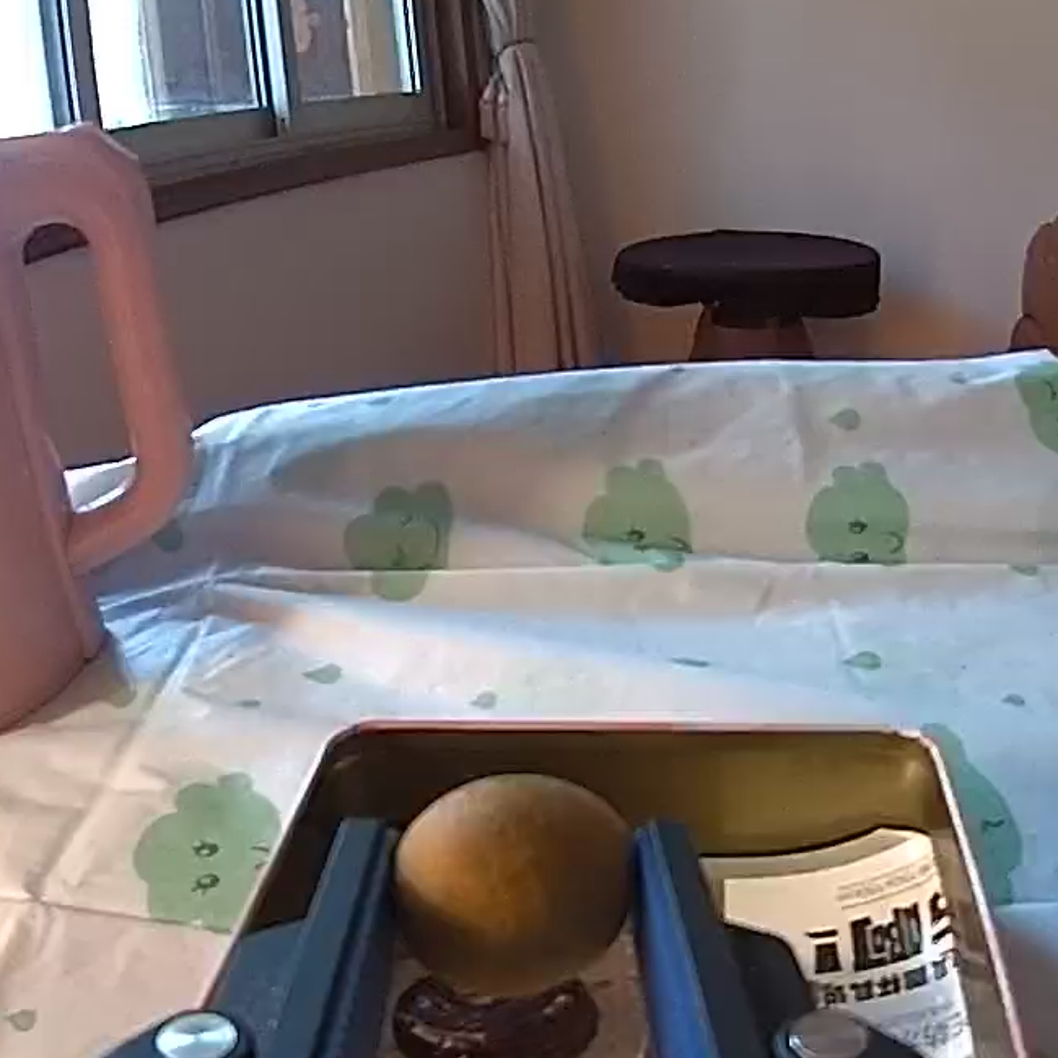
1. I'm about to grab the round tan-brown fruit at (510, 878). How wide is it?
A gripper closing on the round tan-brown fruit at (510, 878) needs an opening of about 1.0 in.
